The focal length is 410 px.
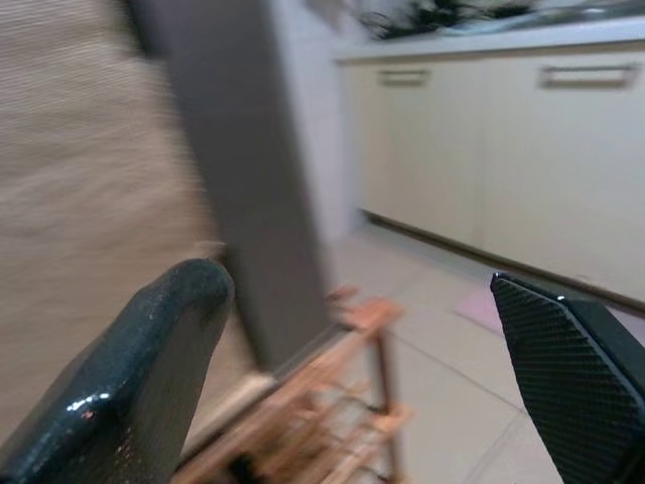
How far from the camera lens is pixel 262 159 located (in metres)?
0.310

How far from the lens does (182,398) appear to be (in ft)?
0.248

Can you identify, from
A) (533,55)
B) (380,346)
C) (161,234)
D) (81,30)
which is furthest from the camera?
(533,55)

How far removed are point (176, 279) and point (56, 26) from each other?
20.9 cm

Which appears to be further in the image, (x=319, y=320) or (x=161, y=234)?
(x=319, y=320)

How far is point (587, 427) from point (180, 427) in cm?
7.1

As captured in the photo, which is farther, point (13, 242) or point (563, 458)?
point (13, 242)

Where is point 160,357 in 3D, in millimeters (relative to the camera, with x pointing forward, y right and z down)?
(64, -26, 18)

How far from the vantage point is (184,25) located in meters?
0.251

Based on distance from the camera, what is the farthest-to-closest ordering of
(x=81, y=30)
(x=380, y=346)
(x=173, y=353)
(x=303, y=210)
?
(x=380, y=346) → (x=303, y=210) → (x=81, y=30) → (x=173, y=353)

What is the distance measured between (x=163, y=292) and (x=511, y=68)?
3.657ft

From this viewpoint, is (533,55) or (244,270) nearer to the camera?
(244,270)

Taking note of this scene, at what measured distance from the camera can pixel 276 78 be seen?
0.304 metres

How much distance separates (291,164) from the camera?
1.088ft

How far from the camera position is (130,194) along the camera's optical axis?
0.832ft

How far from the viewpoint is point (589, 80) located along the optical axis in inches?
34.41

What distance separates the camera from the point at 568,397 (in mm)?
72

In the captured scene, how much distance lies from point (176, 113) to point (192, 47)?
0.138 feet

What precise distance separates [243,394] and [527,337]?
0.305 metres

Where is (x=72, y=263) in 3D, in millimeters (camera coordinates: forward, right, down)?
(243, -151, 14)

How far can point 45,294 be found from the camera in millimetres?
238

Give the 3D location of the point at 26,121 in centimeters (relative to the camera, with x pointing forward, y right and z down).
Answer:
(21.3, -15.6, -6.2)

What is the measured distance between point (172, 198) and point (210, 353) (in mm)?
201
